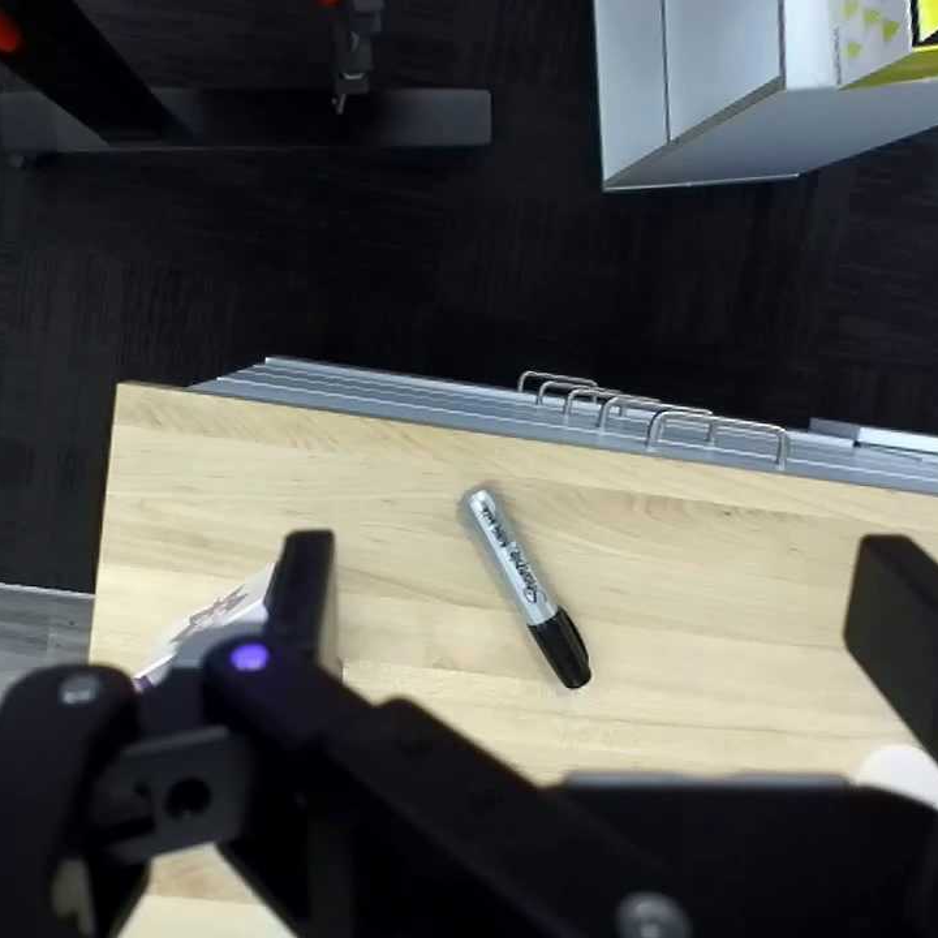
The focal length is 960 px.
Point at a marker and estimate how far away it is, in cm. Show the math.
Pixel: (553, 629)
Opposite edges: (469, 493), (585, 683)
Apparent size = sqrt((585 - 469)^2 + (683 - 493)^2) = 223 px
Real size: about 13.8 cm
Distance from the camera = focal length * real size / apparent size = 960 * 13.8 / 223 = 59.4 cm
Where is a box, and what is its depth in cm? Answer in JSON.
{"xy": [907, 41], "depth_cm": 72.4}
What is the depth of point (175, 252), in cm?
140.9
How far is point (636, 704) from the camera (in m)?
0.611
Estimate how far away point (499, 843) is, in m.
0.080
